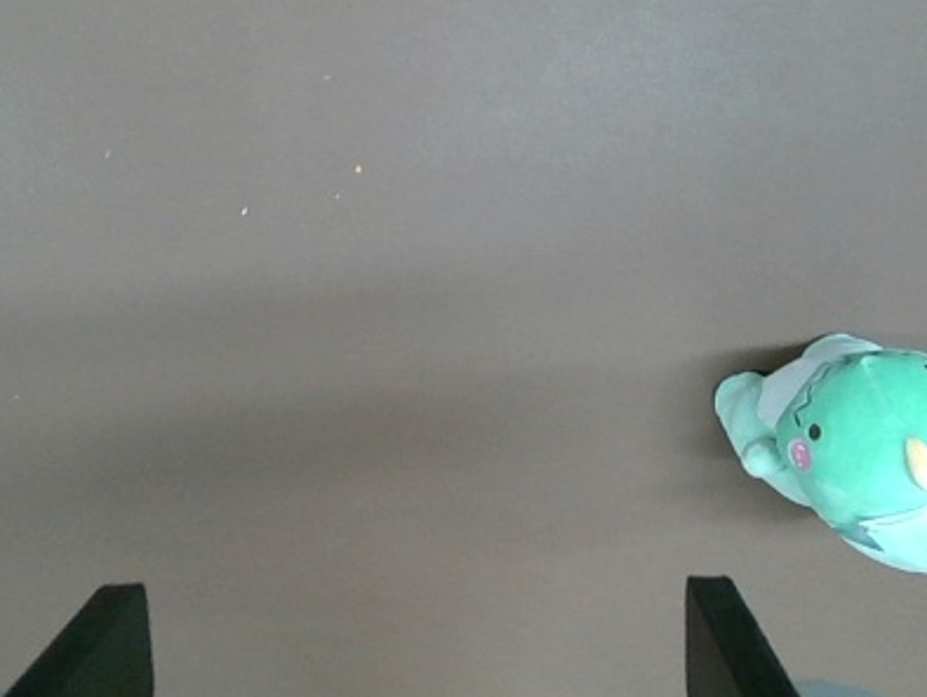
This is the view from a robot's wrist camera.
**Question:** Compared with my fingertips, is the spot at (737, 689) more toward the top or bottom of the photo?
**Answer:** Bottom

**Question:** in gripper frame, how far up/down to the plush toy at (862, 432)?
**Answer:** Down by 2.1 inches

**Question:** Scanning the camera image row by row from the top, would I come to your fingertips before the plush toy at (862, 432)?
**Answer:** No

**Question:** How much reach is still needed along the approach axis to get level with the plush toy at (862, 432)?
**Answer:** Around 10.8 inches

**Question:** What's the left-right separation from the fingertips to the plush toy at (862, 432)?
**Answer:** Right by 7.9 inches

